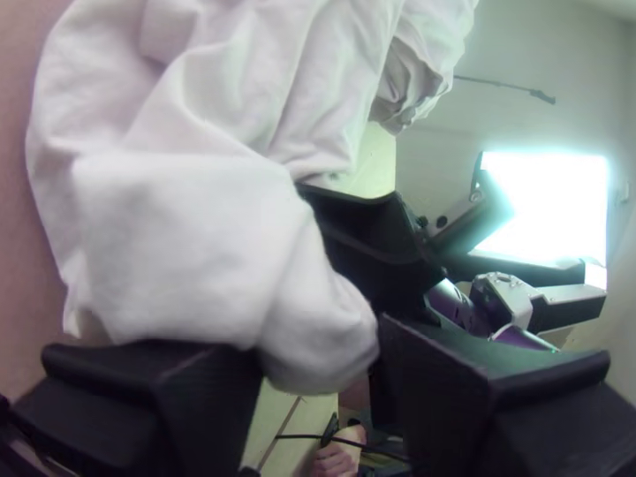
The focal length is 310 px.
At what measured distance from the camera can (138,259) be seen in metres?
0.063

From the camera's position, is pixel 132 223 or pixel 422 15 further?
pixel 422 15

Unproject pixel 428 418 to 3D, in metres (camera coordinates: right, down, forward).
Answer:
(0.026, 0.042, 0.059)

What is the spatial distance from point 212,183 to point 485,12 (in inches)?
75.53

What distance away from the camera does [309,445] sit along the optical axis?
43.3 centimetres

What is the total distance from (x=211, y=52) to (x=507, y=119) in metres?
1.791

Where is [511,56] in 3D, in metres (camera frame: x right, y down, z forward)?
(1.066, -1.022, 1.220)

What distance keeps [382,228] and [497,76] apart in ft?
5.789

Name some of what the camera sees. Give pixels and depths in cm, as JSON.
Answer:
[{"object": "t-shirt", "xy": [178, 239], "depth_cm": 6.6}]

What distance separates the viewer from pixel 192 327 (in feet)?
0.212

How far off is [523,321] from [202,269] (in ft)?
0.545

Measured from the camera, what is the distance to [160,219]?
0.065 m

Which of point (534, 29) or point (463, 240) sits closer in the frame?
point (463, 240)

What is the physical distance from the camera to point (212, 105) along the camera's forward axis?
0.340ft

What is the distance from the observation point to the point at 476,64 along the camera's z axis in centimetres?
133.2

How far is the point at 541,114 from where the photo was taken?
1.266m

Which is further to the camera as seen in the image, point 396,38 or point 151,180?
point 396,38

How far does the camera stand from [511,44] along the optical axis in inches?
46.58
